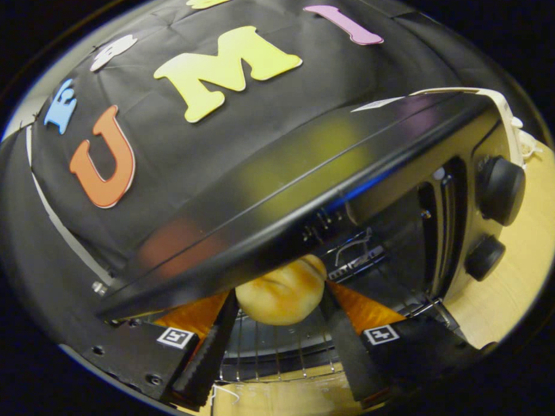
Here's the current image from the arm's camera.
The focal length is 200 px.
1. distance from camera to the surface at (207, 328) (centimetres)? Reply in plain English.
Looking through the camera, the surface at (207, 328) is about 7.8 centimeters away.
2. When you look at this picture and think about how far things are from the camera, which would you say is nearer, the glossy black toaster oven near (308, 188) or the surface at (184, 310)? Reply in plain English.
Between the glossy black toaster oven near (308, 188) and the surface at (184, 310), the lens is nearest to the glossy black toaster oven near (308, 188).
3. So how far away from us is the round golden-brown bread bun near (282, 293) in this picture (centimetres)? Reply in plain English.
In this image, the depth of the round golden-brown bread bun near (282, 293) is roughly 11.0 centimeters.
